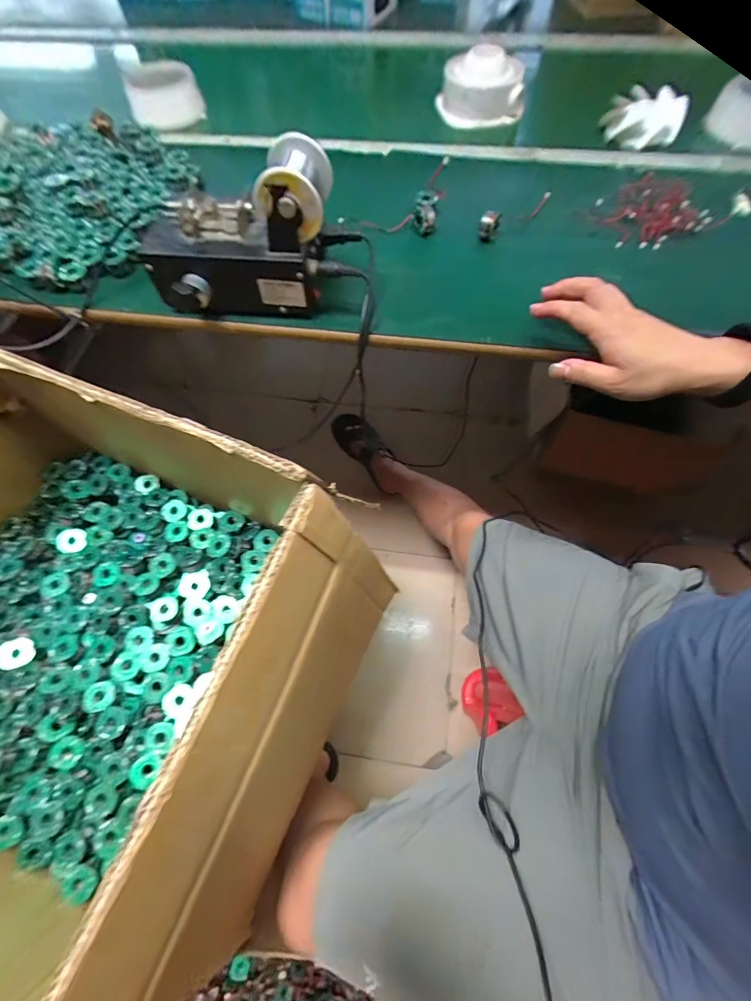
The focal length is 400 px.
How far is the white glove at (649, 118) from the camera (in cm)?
65.2
